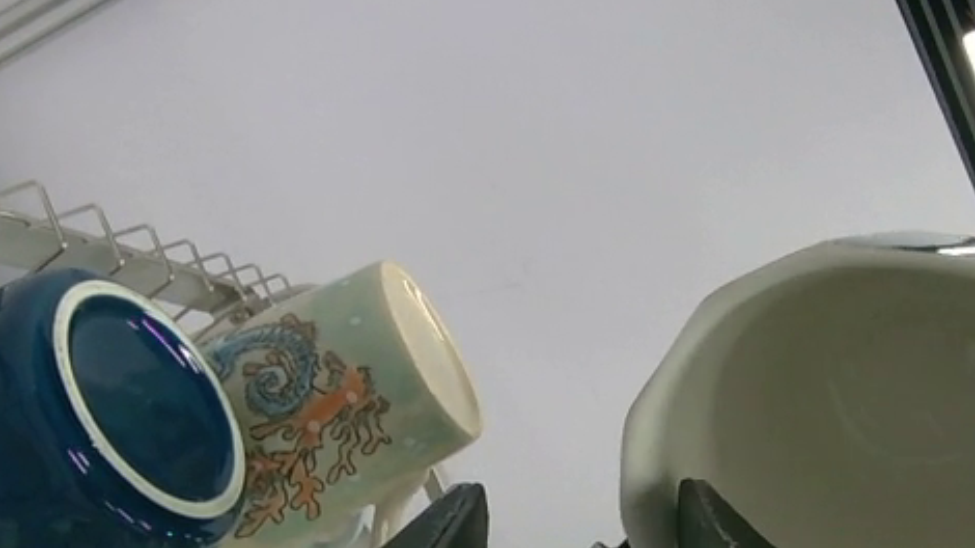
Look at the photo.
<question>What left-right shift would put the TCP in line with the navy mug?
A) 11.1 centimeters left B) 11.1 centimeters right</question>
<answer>A) 11.1 centimeters left</answer>
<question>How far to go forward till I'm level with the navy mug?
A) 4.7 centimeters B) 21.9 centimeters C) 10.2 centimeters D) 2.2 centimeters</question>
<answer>D) 2.2 centimeters</answer>
